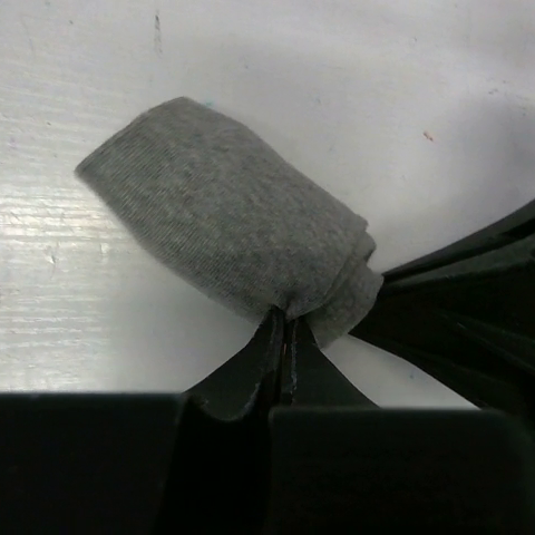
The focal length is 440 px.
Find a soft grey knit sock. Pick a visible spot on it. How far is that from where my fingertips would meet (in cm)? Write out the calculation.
Where the fingertips would meet: pixel (289, 322), depth ~ 14.9 cm
Soft grey knit sock: pixel (208, 197), depth ~ 13.9 cm
Ahead = object depth - fingertip depth = 13.9 - 14.9 = -1.0 cm
Right of the fingertips ~ -2.5 cm
Down from the fingertips ~ -4.1 cm
Distance = sqrt(ahead**2 + right**2 + down**2) = sqrt((-1.0)**2 + (-2.5)**2 + (-4.1)**2) = 4.9 cm
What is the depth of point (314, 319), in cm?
14.9
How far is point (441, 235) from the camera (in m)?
0.211
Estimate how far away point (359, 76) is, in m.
0.196
